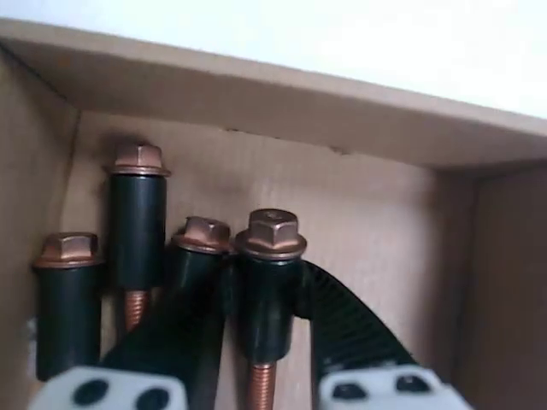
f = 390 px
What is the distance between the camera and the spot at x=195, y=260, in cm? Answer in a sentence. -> The spot at x=195, y=260 is at a depth of 12.0cm.
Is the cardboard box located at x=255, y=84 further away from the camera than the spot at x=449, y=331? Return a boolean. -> False
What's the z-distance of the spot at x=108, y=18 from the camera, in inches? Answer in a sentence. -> From the viewpoint of this photo, the spot at x=108, y=18 is 5.4in away.
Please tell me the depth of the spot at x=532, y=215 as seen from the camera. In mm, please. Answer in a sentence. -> The distance between the lens and the spot at x=532, y=215 is 124mm.
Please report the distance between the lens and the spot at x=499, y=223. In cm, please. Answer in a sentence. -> The distance from the camera to the spot at x=499, y=223 is 13.6cm.
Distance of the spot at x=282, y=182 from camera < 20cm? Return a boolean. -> True
